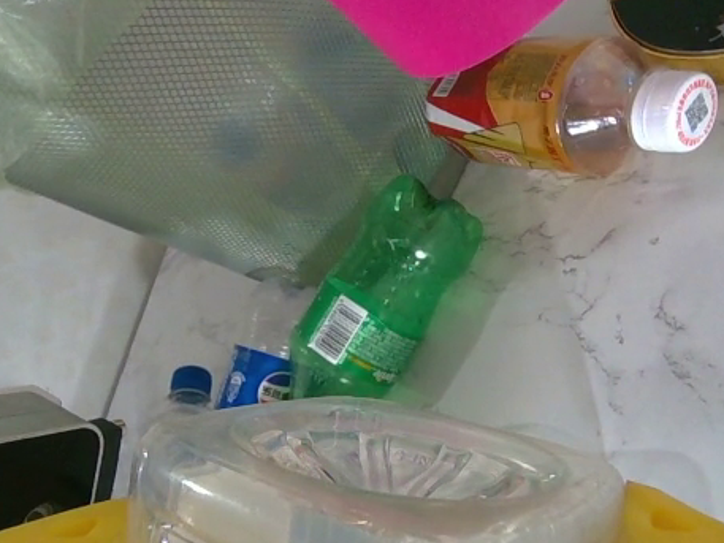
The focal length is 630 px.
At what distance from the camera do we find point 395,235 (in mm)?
311

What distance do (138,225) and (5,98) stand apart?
4.03 inches

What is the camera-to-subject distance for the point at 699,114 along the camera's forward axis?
9.29 inches

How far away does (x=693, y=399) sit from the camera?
0.725 feet

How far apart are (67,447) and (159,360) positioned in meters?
0.501

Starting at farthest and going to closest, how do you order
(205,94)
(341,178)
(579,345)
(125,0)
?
(341,178) → (205,94) → (579,345) → (125,0)

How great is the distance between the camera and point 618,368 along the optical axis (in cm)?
24.7

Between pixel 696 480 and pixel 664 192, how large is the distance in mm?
119

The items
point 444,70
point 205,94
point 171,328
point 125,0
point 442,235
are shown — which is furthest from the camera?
point 171,328

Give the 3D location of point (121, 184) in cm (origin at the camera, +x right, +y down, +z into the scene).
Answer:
(-12.0, -4.3, 30.9)

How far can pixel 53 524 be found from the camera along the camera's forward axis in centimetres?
7.9

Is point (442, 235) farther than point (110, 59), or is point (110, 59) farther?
point (442, 235)

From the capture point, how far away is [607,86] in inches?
9.92

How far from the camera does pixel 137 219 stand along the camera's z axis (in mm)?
338

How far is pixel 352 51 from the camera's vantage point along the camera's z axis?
315 millimetres

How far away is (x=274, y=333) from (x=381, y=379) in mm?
82

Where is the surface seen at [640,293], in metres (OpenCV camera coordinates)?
(0.113, 0.009, 0.253)

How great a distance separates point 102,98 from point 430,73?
0.170m

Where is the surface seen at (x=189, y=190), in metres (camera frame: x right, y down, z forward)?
(-0.088, -0.041, 0.317)

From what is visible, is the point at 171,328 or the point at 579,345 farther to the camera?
the point at 171,328

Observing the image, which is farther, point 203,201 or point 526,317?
point 203,201

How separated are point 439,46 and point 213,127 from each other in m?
0.173

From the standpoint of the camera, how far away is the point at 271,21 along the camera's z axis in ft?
0.937
